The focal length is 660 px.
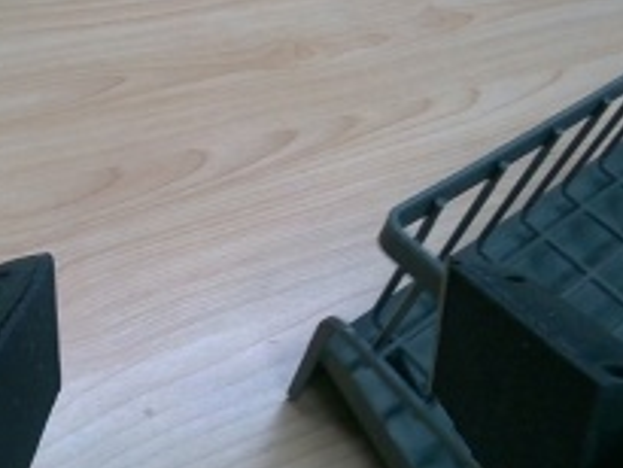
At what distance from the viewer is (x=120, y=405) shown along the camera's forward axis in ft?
0.732

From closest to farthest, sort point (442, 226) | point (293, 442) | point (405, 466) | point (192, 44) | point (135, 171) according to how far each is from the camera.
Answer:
point (405, 466) < point (293, 442) < point (135, 171) < point (442, 226) < point (192, 44)

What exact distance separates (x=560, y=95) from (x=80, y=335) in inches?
12.04

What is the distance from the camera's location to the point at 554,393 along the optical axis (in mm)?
79

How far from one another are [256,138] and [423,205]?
0.163 meters

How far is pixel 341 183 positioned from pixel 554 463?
0.813 ft

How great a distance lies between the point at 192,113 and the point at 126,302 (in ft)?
0.386

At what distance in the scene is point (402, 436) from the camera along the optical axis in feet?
0.684

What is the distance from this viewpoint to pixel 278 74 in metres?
0.363

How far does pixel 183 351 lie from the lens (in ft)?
0.798

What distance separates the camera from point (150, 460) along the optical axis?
21.4 cm

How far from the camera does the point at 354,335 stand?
0.213 m

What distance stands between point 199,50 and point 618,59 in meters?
0.260

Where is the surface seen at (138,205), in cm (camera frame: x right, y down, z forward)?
(-7.6, -1.3, 28.2)

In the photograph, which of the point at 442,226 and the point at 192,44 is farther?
the point at 192,44

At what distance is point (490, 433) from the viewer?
3.58 inches

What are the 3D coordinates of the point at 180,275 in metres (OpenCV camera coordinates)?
(-0.053, 0.017, 0.264)

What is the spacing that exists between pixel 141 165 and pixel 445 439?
17.4 cm

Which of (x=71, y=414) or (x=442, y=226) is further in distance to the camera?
(x=442, y=226)

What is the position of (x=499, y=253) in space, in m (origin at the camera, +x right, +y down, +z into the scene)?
(0.071, 0.008, 0.274)

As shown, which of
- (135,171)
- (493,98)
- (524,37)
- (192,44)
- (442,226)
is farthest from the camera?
(524,37)

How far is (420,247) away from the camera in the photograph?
0.538ft

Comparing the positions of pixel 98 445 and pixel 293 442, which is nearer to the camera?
pixel 98 445
